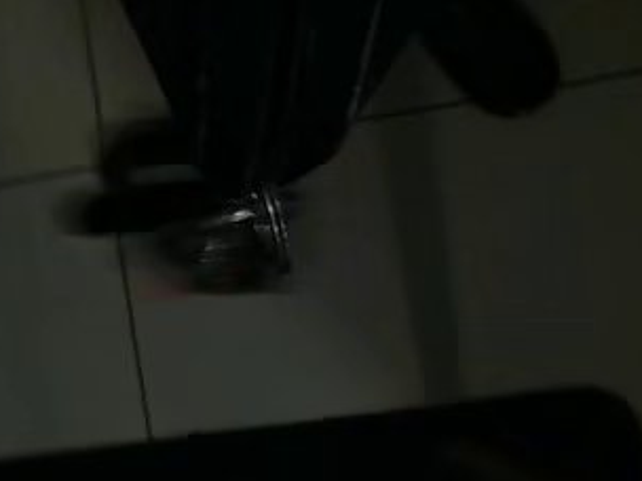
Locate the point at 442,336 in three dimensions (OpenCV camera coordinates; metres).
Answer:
(0.094, 0.077, 0.683)

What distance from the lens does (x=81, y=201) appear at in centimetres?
68.4

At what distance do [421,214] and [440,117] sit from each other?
76 mm

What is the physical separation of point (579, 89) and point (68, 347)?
0.456 metres

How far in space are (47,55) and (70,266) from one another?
17.8 centimetres

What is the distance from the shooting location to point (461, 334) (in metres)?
0.684

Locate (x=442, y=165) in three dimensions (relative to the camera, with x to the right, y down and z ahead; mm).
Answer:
(92, -57, 676)

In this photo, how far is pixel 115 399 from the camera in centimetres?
68.6

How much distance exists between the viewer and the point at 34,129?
0.683 m

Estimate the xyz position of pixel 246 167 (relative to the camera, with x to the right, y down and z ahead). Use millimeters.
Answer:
(-9, -8, 94)

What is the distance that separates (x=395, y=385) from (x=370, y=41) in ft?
2.026

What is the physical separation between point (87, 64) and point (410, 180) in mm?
279

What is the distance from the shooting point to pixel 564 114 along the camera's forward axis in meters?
0.680

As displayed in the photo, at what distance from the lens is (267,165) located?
0.309ft

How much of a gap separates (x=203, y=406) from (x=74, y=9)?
1.135 ft

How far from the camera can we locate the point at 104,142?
684mm

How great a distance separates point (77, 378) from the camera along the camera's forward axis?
68.7 cm

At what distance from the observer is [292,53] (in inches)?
3.29
